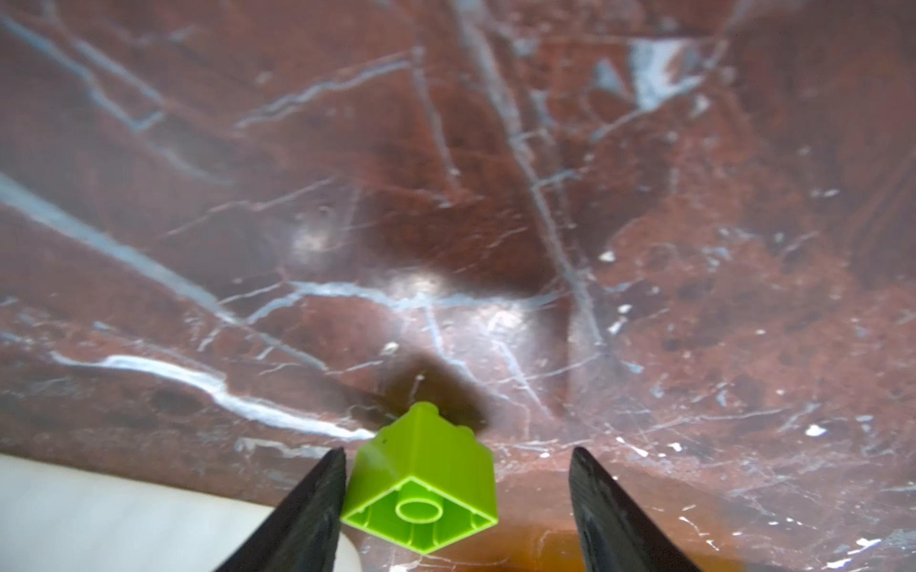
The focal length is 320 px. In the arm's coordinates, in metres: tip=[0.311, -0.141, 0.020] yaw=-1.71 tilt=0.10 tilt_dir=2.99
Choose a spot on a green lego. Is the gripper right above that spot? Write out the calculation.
Green lego: at (421, 493)
Where the gripper would land: (453, 470)
Offset right in the image ≈ -0.008 m
Offset up in the image ≈ 0.003 m
Image right, in the arm's axes = (cos(yaw), sin(yaw)) = (cos(-1.71), sin(-1.71)) = (-0.139, -0.990)
Image up, in the arm's axes = (-sin(yaw), cos(yaw)) = (0.990, -0.139)
Move = offset right × image right + offset up × image up = -0.008 × (-0.139, -0.990) + 0.003 × (0.990, -0.139) = (0.004, 0.008) m
Target = tip + move = (0.311, -0.141) + (0.004, 0.008) = (0.315, -0.133) m
Length of the move = √(0.004² + 0.008²) = 0.009 m
Lined up (within 0.02 m)? 0.009 < 0.02, so yes
